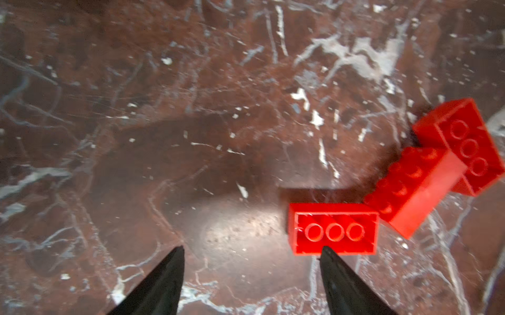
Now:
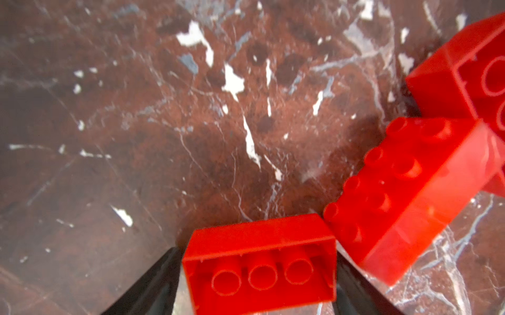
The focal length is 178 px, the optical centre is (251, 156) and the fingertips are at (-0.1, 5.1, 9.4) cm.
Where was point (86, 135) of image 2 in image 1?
[233, 141]
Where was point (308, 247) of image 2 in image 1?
[361, 217]
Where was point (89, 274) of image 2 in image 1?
[213, 227]
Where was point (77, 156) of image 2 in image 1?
[226, 152]
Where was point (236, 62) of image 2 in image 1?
[319, 109]
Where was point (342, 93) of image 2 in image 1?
[376, 130]
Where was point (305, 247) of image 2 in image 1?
[359, 217]
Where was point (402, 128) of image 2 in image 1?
[410, 152]
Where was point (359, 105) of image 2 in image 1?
[385, 138]
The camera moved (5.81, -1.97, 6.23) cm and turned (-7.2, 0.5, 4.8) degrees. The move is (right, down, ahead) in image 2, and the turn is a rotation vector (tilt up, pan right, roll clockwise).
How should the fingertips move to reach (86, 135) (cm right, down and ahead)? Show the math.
In image 1: (233, 141)
Lens distortion: small
Without the rotation = (233, 141) rotated by (7.2, -0.5, -4.8) degrees = (229, 120)
Shift in x = 229 - 86 = 143 px
Pixels from centre = 229 - 251 = -22 px
Depth = (focal length * move right - pixels from centre * move ahead) / shift = (178 * 5.81 - (-22) * 6.23) / 143 = (1034.18 - (-137.06)) / 143 = 1171.24 / 143 = 8.2 cm
Right of the camera = (x - centre x) * depth / focal length = (86 - 251) * 8.2 / 178 = -7.6 cm
Down from the camera = (y - centre y) * depth / focal length = (135 - 156) * 8.2 / 178 = -1.0 cm
From the fingertips = (right, down, depth) - fingertips = (-7.6, -1.0, 8.2) - (-0.1, 5.1, 9.4) = (-7.5, -6.1, -1.2) cm
Would the fingertips close on that exact spot? no
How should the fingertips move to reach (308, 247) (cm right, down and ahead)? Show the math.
In image 1: (361, 217)
Lens distortion: small
Without the rotation = (361, 217) rotated by (7.2, -0.5, -4.8) degrees = (359, 184)
Shift in y = 184 - 247 = -63 px
Pixels from centre = 184 - 156 = 28 px
Depth = (focal length * move down - pixels from centre * move ahead) / shift = (178 * (-1.97) - 28 * 6.23) / (-63) = (-350.66 - 174.44) / (-63) = -525.1 / (-63) = 8.3 cm
Right of the camera ≈ 2.7 cm
Down from the camera ≈ 4.0 cm
From the fingertips = (right, down, depth) - fingertips = (2.7, 4.0, 8.3) - (-0.1, 5.1, 9.4) = (2.8, -1.1, -1.1) cm
Would the fingertips close on that exact spot? maybe
